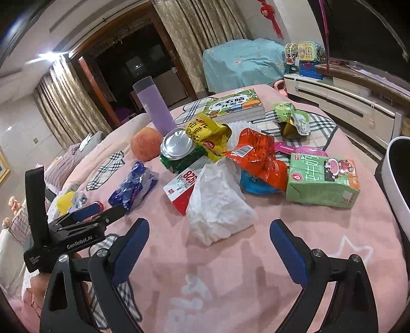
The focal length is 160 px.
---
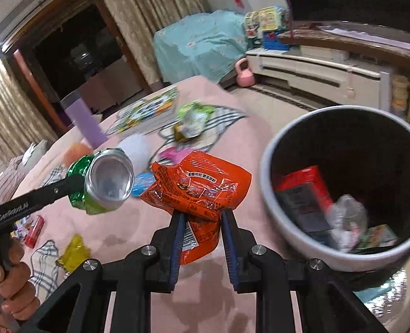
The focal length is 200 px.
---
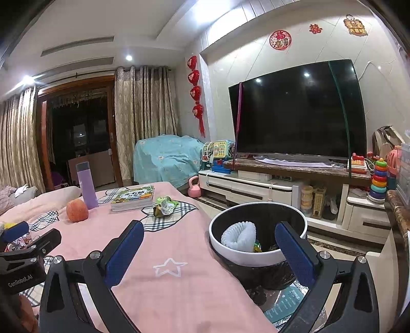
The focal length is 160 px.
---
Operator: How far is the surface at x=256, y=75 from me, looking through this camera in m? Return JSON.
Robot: {"value_m": 1.343}
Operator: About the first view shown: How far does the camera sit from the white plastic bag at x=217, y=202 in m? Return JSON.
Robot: {"value_m": 0.143}
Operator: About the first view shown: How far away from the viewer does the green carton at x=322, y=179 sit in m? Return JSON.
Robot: {"value_m": 0.132}
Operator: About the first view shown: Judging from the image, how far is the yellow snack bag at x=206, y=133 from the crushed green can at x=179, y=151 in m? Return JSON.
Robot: {"value_m": 0.053}
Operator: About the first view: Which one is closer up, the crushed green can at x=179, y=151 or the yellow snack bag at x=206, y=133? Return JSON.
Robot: {"value": "yellow snack bag"}
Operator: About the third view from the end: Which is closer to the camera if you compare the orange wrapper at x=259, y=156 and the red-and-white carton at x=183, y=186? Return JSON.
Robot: {"value": "orange wrapper"}
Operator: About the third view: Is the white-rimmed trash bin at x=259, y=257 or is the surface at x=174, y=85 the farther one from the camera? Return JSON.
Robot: {"value": "surface at x=174, y=85"}
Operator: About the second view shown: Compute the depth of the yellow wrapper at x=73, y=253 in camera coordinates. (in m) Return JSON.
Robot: {"value_m": 0.186}
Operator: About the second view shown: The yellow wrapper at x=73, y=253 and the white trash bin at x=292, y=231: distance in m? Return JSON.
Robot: {"value_m": 0.245}
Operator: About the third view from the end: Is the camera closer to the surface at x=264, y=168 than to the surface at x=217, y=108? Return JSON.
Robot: {"value": true}
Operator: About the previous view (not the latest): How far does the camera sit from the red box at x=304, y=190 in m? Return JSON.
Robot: {"value_m": 0.204}
